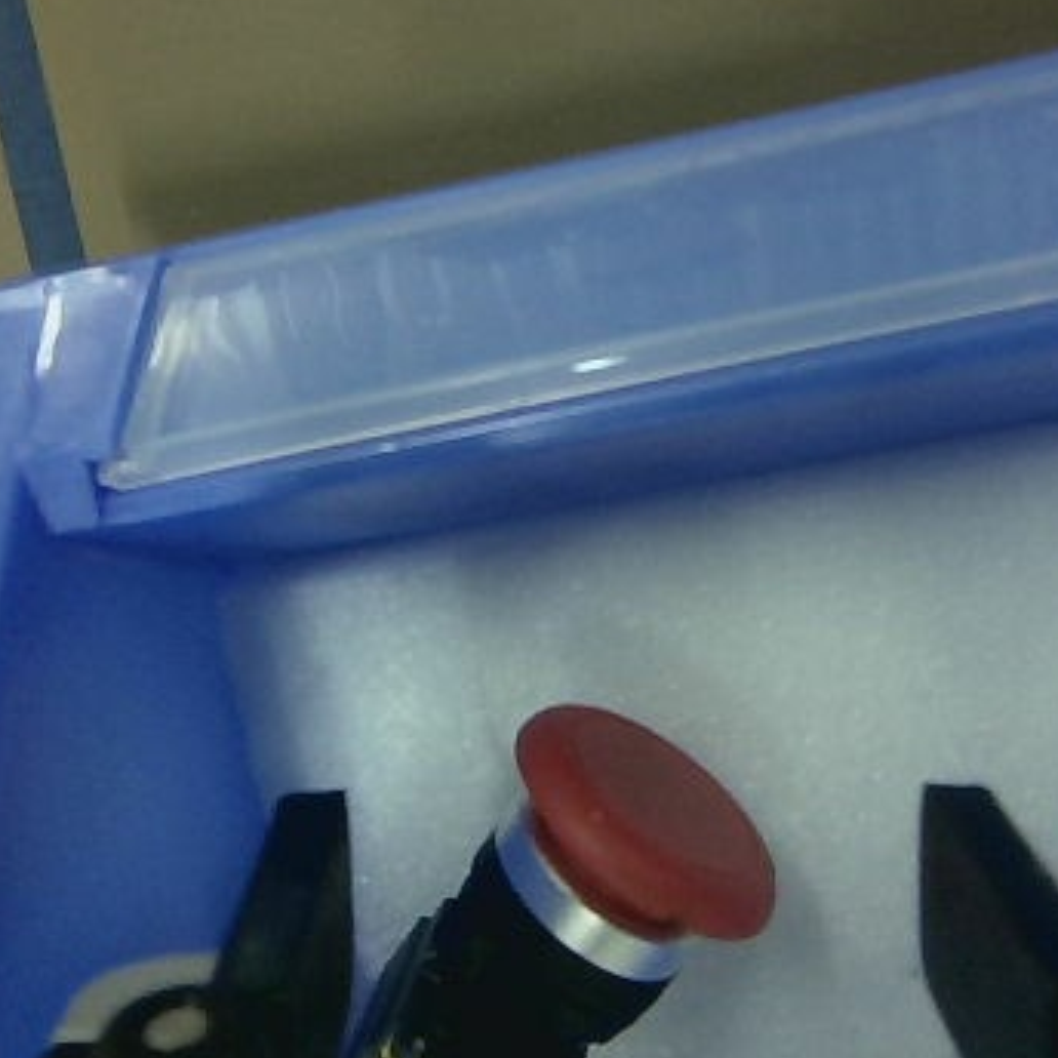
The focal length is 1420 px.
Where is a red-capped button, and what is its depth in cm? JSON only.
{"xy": [638, 822], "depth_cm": 17.7}
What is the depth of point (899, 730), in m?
0.20
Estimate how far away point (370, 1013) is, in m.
0.18
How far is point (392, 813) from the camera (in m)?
0.21
